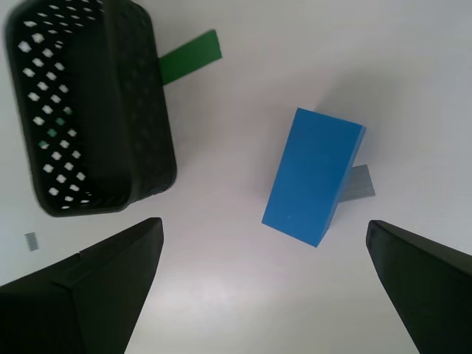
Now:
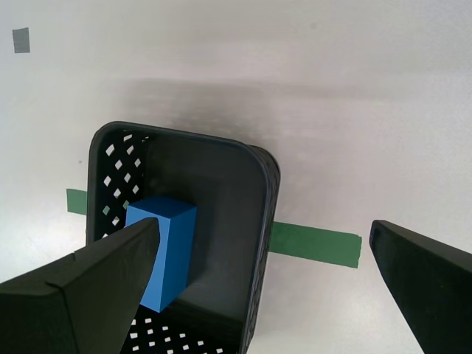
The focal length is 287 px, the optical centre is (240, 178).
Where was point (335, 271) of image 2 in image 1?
[209, 76]
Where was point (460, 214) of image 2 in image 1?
out of view
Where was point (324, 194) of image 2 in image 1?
[180, 19]
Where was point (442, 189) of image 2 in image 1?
out of view
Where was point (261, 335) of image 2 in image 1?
[181, 170]
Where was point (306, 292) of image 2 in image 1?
[197, 109]
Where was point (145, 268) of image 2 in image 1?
on the gripper
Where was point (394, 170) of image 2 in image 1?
out of view
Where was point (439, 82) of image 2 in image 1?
out of view
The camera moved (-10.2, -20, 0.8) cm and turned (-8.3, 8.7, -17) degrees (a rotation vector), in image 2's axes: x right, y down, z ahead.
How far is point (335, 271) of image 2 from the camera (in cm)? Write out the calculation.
Match in image 1: (209, 76)
Lens distortion: small
Without the rotation = (209, 76) rotated by (8.3, -8.7, 17) degrees = (202, 12)
Disparity in y = 12 - 271 = -259 px
Pixels from centre = 12 - 178 = -166 px
Depth = (focal length * move down - pixels from centre * move ahead) / disparity = (287 * (-20) - (-166) * 0.8) / (-259) = (-5740 - (-132.8)) / (-259) = -5607.2 / (-259) = 21.6 cm
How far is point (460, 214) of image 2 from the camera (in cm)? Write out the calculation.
Match in image 1: out of view, so can't triangulate
Depth ~ 18.3 cm
